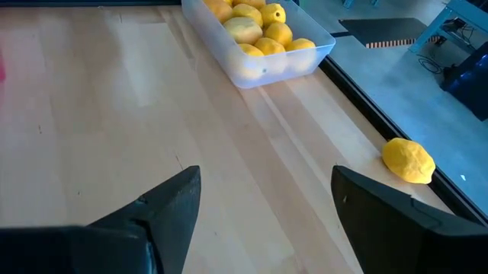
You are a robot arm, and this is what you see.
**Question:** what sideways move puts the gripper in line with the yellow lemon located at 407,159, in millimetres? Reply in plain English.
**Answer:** I need to move sideways to line up with the yellow lemon located at 407,159, and the move is 207 millimetres to the right.

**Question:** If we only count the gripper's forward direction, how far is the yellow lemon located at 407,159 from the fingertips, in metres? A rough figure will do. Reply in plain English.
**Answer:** Looking down the gripper's axis, the fingertips are behind the yellow lemon located at 407,159 by 0.20 metres.

